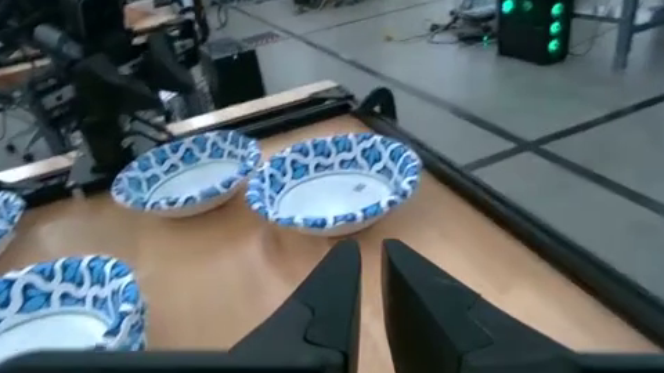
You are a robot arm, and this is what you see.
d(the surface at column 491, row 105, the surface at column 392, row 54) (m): 1.34
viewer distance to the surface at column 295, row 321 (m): 0.07
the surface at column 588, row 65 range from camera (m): 2.85
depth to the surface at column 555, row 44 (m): 2.91
